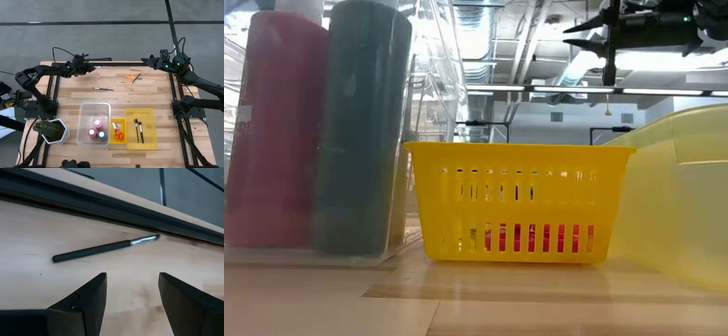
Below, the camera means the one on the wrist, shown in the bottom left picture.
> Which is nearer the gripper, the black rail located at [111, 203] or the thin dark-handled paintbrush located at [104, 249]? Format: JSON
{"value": "thin dark-handled paintbrush"}
